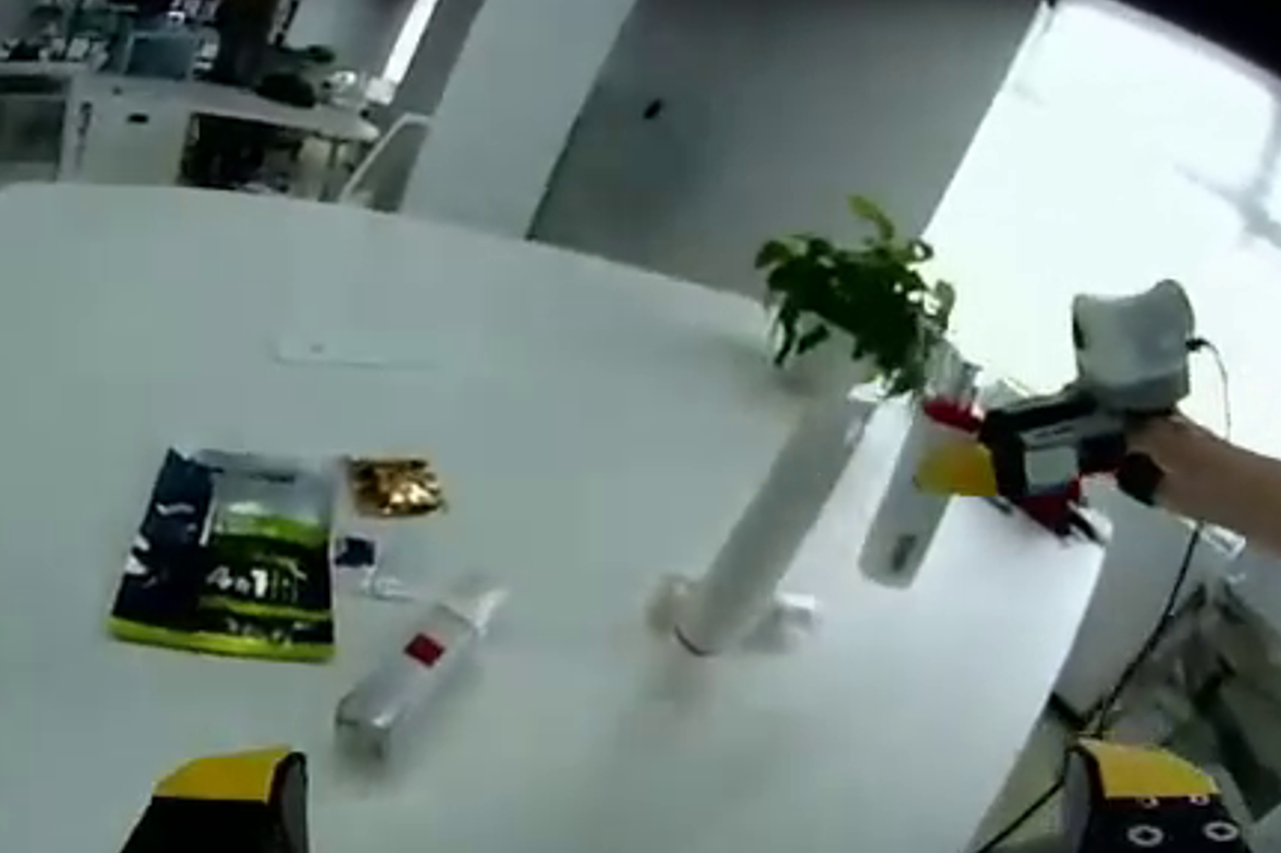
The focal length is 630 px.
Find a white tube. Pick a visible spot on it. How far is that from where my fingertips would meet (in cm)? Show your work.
Where the fingertips would meet: at (676, 714), depth ≈ 12.4 cm
White tube: at (729, 598), depth ≈ 31.6 cm
Forward = object depth - fingertip depth = 31.6 - 12.4 = 19.2 cm
Right of the fingertips ≈ 2.3 cm
Down from the fingertips ≈ 1.4 cm
Distance = √(forward² + right² + down²) = √(19.2² + 2.3² + 1.4²) = 19.4 cm
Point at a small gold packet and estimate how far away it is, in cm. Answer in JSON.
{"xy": [387, 485], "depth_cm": 37.6}
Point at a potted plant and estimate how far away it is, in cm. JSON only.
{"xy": [869, 295], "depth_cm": 98.1}
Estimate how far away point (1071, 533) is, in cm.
115.7
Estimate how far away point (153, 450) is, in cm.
28.4
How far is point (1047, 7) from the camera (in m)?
1.84
